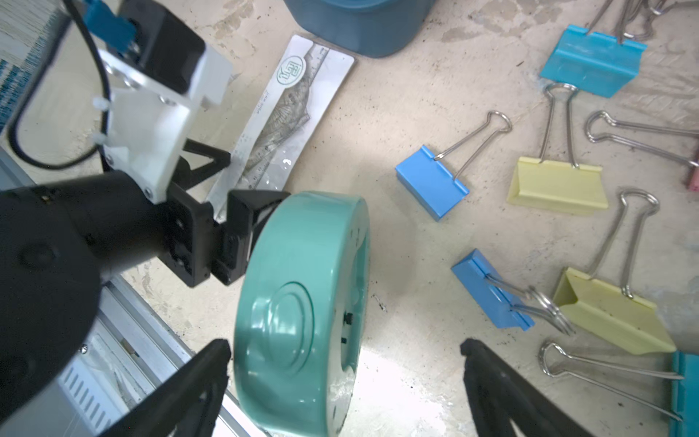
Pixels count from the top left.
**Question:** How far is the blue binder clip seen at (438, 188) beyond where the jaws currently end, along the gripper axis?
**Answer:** ~11.7 centimeters

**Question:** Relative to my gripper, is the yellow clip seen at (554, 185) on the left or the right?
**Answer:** Right

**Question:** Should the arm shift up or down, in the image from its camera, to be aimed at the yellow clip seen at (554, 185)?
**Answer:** Up

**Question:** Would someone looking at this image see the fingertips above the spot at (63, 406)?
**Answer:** Yes

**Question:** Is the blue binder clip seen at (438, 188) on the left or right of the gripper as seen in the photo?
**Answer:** Right

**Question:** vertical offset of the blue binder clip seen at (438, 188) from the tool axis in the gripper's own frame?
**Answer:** 2.1 centimeters up

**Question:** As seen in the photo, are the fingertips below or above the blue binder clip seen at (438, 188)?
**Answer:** Below

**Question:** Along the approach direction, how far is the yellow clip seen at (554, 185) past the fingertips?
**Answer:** ~10.0 centimeters

